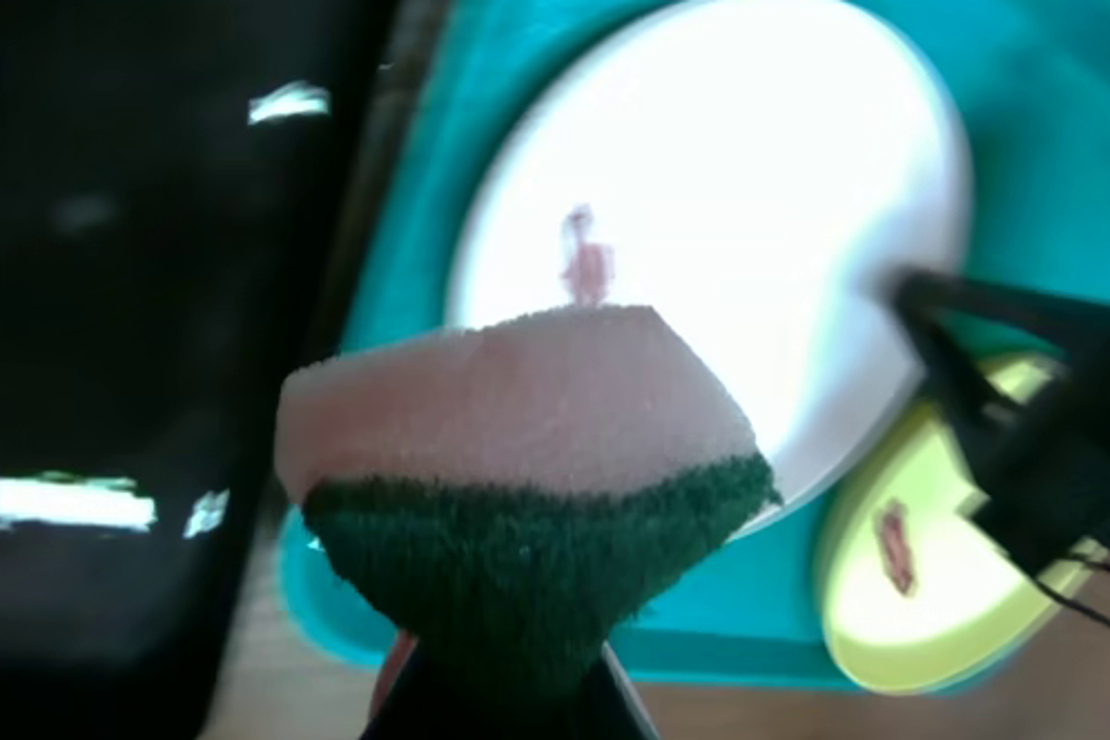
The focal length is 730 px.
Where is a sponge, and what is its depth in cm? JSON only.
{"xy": [518, 462], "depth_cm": 6.7}
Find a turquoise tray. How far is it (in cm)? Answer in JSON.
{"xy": [1084, 94], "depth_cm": 28.0}
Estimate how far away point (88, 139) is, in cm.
17.4
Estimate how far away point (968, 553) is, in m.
0.371
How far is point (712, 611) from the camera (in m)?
0.324
